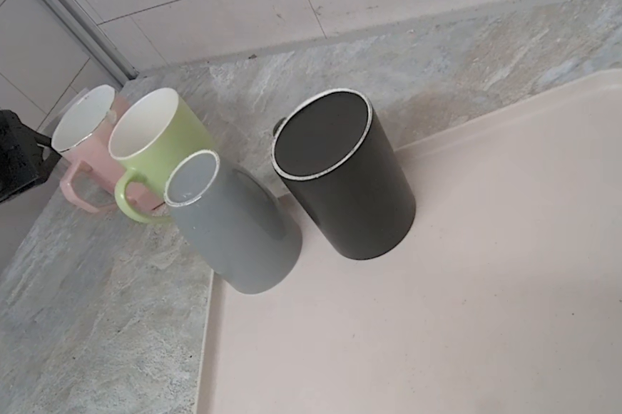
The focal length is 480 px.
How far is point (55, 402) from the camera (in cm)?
47.9
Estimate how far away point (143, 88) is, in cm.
73.4
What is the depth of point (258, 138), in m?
0.54
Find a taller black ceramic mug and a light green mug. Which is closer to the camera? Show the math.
Taller black ceramic mug: at (336, 163), depth ≈ 31.3 cm
Light green mug: at (169, 136), depth ≈ 43.0 cm
Depths: 31.3 < 43.0
Answer: taller black ceramic mug
